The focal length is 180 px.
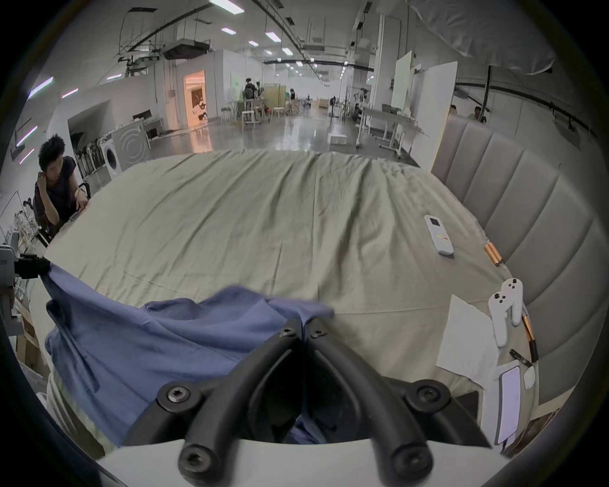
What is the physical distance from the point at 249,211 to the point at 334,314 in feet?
0.989

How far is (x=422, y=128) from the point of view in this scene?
2.059 meters

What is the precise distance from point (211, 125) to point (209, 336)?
261.36 inches

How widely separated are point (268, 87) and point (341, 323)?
283.88 inches

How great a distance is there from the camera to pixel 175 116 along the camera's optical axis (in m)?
4.539

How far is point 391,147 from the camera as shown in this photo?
2978 millimetres

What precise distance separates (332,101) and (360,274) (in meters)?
6.881

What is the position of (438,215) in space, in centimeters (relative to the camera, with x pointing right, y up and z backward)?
(41.7, 8.9, -45.7)

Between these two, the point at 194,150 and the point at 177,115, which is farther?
the point at 177,115

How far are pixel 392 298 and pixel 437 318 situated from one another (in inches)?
3.74

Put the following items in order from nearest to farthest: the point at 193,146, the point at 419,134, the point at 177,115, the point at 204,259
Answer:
1. the point at 204,259
2. the point at 419,134
3. the point at 193,146
4. the point at 177,115

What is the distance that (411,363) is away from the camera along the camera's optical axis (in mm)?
190

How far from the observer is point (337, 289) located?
0.914 feet

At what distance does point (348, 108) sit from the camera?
16.618 feet

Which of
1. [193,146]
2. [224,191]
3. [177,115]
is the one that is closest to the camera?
[224,191]

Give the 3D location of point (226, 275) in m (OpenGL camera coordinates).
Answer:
(-0.132, -0.055, -0.283)

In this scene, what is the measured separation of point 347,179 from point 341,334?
0.485 meters

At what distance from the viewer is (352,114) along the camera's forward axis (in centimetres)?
515.8

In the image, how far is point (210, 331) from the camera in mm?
190

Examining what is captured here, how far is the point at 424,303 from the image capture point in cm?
25.9

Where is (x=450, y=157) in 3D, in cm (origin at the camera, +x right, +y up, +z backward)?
(65.9, 39.2, -57.4)

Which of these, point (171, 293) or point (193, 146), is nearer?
point (171, 293)

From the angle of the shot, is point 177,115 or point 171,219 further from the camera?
point 177,115
